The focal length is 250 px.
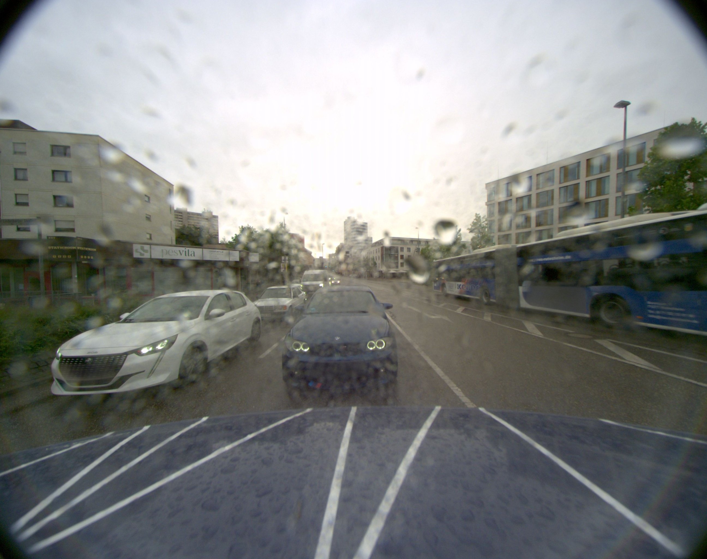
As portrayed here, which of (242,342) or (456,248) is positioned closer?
(242,342)

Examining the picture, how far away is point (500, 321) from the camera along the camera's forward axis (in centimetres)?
908

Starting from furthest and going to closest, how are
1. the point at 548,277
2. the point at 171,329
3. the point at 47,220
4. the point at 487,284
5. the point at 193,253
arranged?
the point at 47,220
the point at 193,253
the point at 487,284
the point at 548,277
the point at 171,329

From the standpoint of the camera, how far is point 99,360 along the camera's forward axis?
322 centimetres

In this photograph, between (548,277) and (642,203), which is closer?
(548,277)

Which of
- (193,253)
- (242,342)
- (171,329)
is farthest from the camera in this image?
(193,253)

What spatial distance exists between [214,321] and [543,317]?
11.1 m

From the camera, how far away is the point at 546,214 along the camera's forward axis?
140ft

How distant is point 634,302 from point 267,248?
4184cm

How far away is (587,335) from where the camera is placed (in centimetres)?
729

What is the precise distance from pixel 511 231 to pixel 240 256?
158 feet

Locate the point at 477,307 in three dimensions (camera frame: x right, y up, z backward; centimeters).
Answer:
(660, -134, -1339)

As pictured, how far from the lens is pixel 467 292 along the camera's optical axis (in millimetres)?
14813

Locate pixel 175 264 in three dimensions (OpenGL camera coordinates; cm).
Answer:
(-1268, 129, -1757)

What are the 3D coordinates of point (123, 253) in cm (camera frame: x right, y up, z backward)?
(-1347, 166, -1449)

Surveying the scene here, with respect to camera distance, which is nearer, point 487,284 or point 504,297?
point 504,297

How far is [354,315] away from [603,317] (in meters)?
7.20

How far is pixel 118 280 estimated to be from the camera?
15604 mm

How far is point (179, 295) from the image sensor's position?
1782cm

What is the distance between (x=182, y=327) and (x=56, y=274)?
18.5m

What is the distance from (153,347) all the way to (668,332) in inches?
406

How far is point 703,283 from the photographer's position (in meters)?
6.11

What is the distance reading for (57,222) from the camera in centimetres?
2732
